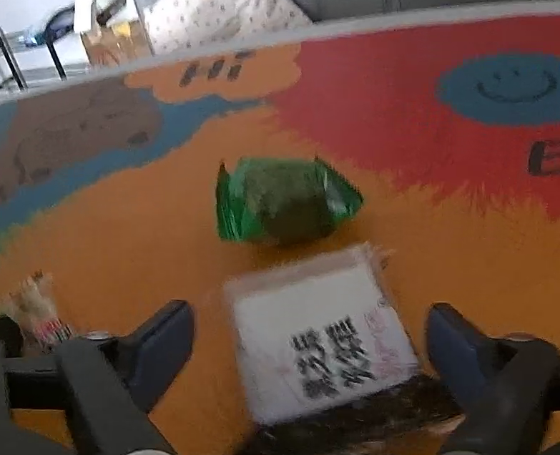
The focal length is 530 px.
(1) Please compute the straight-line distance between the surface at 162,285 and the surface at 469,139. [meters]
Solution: 0.16 m
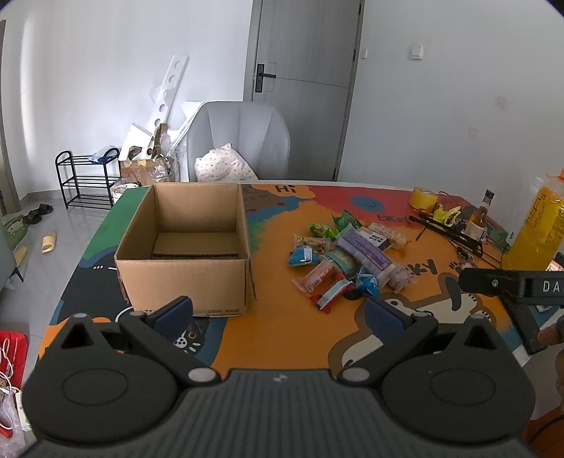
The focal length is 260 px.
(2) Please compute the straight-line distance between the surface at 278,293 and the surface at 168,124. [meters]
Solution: 1.93 m
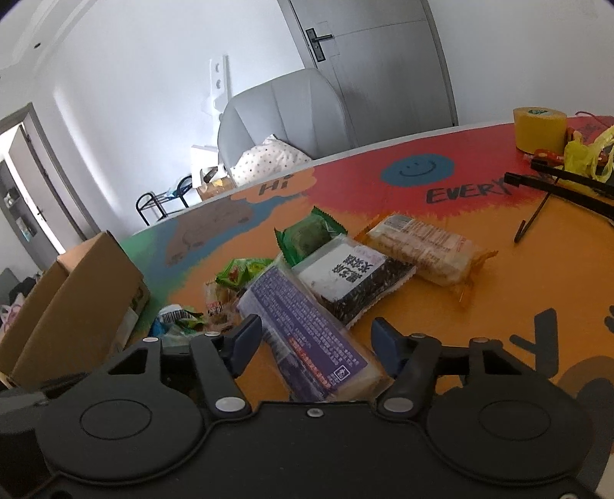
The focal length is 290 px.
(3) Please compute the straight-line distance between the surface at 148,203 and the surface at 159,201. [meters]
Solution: 0.10 m
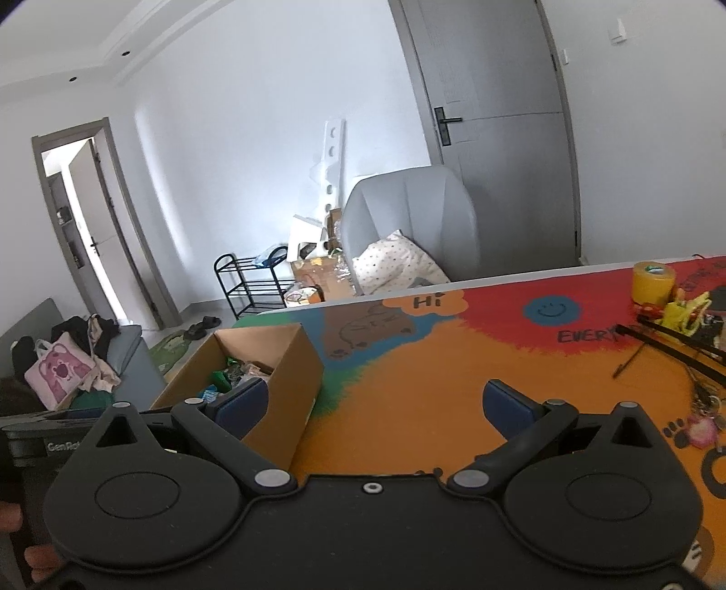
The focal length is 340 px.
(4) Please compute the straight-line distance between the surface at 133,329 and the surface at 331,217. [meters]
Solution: 1.33 m
